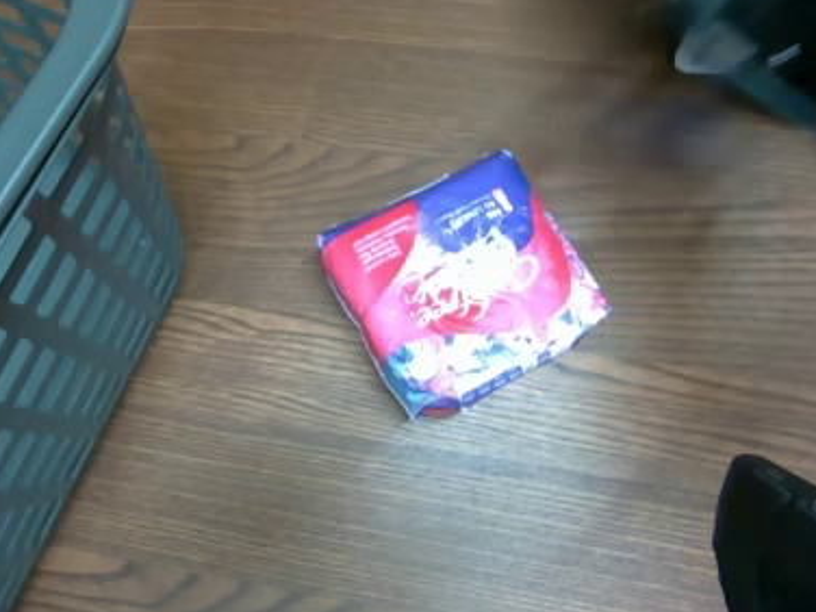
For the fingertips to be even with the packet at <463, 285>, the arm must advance 10.9in.
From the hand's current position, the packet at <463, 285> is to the right.
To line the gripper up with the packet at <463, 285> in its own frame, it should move 2.8in right and 4.9in down.
